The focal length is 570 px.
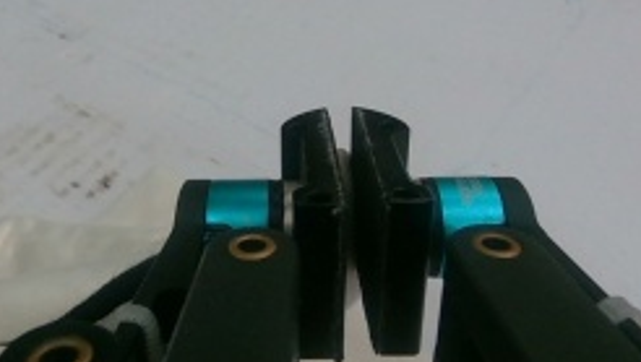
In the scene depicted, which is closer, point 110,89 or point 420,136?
point 420,136

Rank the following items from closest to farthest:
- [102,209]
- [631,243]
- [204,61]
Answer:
[631,243], [102,209], [204,61]

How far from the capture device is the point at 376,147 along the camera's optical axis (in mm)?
99

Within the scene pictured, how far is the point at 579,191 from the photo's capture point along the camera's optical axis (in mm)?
214

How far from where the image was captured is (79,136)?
0.253m

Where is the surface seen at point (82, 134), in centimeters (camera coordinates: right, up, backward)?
(-11.0, 2.2, -25.4)

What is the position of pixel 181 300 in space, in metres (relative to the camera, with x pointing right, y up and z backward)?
(-0.020, -0.017, -0.079)

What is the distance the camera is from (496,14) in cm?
29.1

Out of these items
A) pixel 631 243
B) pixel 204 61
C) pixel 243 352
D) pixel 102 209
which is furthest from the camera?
pixel 204 61

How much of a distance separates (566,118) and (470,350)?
0.191 m

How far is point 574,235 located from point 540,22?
0.421 feet

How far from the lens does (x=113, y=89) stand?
0.899 ft

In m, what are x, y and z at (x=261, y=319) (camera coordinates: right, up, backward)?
(-0.007, -0.015, -0.062)

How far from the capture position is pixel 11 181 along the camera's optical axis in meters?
0.237

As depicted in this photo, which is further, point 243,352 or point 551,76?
point 551,76

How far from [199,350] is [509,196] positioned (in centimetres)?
5.5

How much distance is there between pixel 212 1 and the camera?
1.050ft

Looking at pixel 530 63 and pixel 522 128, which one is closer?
pixel 522 128

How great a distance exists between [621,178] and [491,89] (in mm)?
65

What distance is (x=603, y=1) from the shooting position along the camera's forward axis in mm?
292

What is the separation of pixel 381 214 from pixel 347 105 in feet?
0.565

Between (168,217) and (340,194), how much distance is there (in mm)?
145

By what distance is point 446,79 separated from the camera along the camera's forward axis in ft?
0.856
